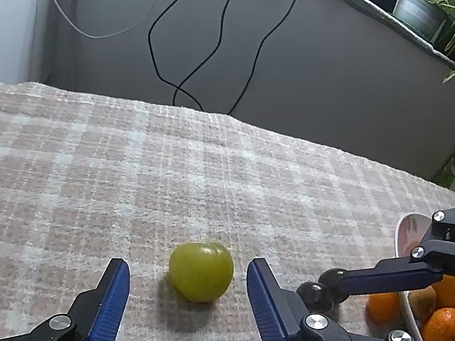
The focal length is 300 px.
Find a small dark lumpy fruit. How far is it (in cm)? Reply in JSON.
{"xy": [317, 295], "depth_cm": 15.3}
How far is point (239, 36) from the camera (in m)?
0.46
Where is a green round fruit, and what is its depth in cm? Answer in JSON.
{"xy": [202, 271], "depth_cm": 14.2}
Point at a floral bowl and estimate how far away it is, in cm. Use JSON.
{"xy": [409, 228], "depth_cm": 21.1}
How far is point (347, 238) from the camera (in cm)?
22.0
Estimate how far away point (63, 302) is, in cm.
13.1
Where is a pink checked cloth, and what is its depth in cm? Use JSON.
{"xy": [98, 182], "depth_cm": 18.9}
